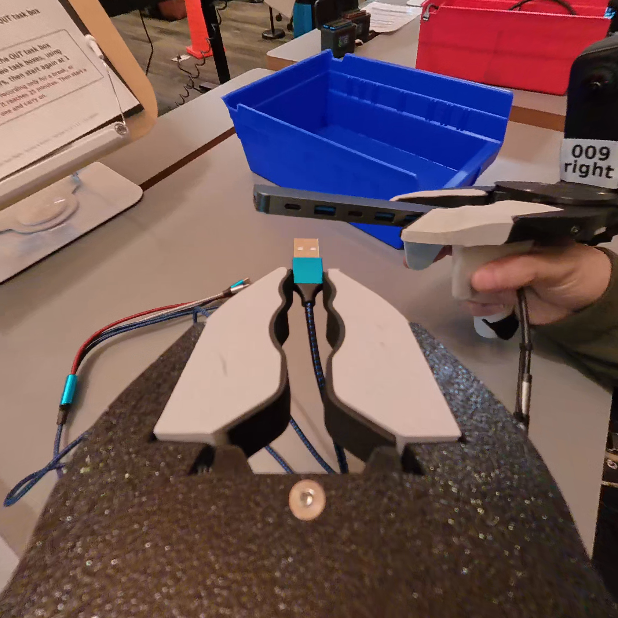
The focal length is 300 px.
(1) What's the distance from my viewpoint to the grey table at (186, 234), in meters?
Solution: Looks like 0.374 m.
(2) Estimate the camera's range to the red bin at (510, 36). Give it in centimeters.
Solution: Its depth is about 46.9 cm.
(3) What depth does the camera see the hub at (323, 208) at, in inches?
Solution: It's about 6.1 in away.
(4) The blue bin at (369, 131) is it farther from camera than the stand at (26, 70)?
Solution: yep
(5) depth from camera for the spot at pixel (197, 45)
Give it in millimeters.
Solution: The spot at pixel (197, 45) sits about 2600 mm away.
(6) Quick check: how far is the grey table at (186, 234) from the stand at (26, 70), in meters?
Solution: About 0.201 m.
